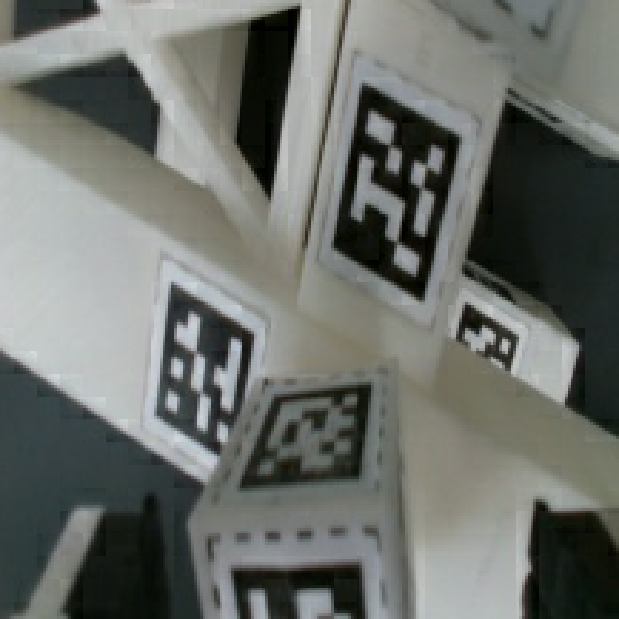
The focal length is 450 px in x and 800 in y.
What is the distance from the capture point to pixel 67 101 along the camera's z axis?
0.21 meters

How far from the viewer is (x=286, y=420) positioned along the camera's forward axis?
0.274 feet

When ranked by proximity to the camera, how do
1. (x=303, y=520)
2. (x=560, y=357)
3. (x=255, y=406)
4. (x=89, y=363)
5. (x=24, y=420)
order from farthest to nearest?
(x=24, y=420) → (x=560, y=357) → (x=89, y=363) → (x=255, y=406) → (x=303, y=520)

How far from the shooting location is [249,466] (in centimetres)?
7.6

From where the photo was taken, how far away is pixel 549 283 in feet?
0.60

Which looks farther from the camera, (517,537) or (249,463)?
(517,537)

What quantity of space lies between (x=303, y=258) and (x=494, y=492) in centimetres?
5.1

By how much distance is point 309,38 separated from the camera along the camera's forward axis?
9.6cm

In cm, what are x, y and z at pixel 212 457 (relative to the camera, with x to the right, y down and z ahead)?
(-2.3, 2.0, 10.9)

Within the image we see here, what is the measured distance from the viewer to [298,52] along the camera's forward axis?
0.10 meters

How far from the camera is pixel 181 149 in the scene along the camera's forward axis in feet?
0.54

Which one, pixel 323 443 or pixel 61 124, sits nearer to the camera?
pixel 323 443

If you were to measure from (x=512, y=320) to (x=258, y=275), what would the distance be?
0.345ft

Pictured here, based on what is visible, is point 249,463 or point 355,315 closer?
point 249,463

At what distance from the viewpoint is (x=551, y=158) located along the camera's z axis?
6.86 inches

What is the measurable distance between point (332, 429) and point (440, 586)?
0.141 feet

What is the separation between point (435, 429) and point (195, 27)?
0.240 feet

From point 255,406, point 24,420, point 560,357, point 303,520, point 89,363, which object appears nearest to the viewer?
point 303,520

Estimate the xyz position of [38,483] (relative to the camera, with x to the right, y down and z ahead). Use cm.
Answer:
(-14.4, 5.2, 24.3)

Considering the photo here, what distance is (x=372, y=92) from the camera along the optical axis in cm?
8.9

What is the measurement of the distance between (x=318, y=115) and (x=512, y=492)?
0.06m

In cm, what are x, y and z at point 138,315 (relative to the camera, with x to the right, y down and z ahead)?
(-4.0, 0.1, 10.6)

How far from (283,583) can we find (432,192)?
0.05m
